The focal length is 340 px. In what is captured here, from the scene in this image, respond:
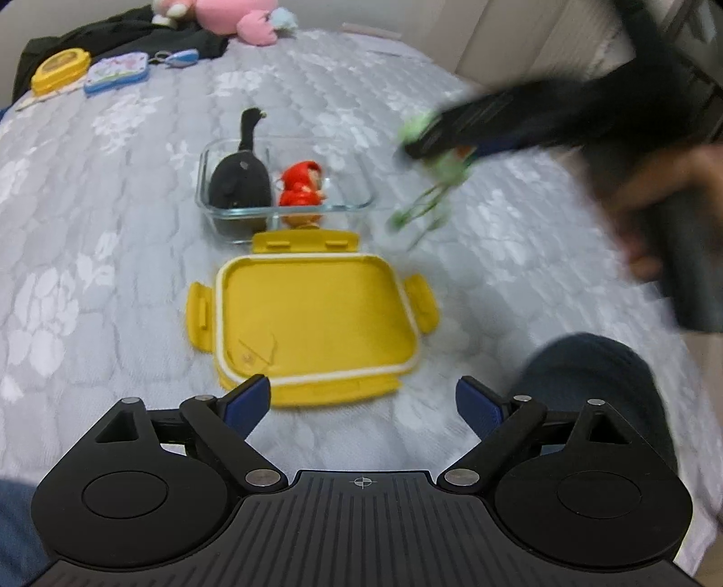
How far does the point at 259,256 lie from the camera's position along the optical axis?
0.328 meters

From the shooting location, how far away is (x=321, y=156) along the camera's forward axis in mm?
468

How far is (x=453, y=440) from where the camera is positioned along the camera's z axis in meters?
0.281

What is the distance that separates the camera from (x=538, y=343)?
378 mm

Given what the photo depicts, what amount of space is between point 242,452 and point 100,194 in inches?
16.68

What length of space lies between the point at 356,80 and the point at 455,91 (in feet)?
1.197

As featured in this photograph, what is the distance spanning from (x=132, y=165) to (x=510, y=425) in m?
0.500

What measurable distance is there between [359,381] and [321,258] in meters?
0.136

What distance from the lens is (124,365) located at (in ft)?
0.763

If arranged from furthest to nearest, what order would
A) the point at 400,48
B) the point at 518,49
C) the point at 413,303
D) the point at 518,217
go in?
the point at 518,49 → the point at 400,48 → the point at 518,217 → the point at 413,303

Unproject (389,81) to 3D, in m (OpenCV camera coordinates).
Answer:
(0.073, -0.568, 0.755)

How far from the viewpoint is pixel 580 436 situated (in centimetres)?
6.8

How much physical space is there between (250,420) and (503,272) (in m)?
0.400

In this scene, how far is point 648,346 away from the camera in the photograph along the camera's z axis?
18.08 inches

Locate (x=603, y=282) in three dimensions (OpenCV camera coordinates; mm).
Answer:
(450, -29, 510)

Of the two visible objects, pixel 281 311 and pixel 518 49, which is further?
pixel 518 49

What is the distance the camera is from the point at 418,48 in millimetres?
1206

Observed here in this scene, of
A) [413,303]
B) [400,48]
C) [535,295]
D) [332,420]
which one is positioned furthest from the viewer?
[400,48]

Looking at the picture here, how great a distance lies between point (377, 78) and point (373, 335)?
2.474 ft

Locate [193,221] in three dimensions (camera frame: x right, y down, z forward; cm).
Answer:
(-18.8, -8.7, 33.9)

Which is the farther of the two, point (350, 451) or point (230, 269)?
point (230, 269)

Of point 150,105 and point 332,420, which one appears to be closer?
point 332,420

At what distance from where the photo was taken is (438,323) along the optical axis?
0.329 meters
